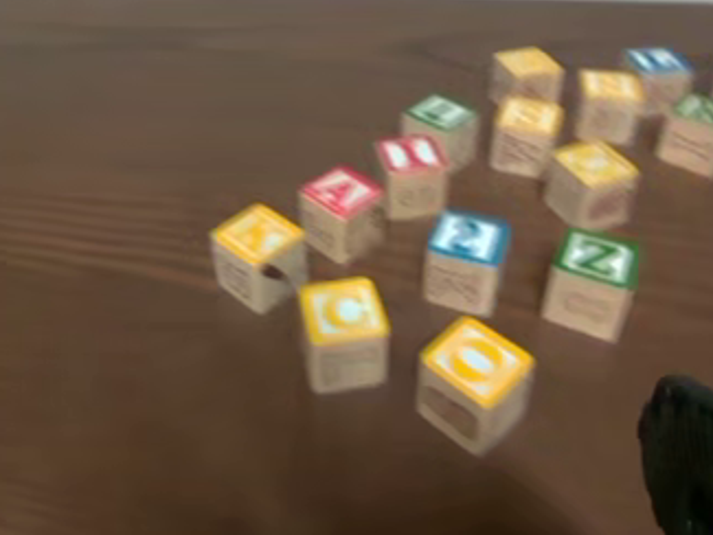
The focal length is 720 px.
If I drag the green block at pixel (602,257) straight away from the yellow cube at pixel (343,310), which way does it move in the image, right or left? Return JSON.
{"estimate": "right"}
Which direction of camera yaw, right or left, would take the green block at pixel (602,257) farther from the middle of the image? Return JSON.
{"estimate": "left"}
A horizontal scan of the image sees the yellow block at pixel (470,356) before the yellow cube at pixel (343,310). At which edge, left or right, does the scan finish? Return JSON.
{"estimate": "left"}
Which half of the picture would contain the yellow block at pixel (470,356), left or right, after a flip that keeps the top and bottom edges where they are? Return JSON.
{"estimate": "left"}
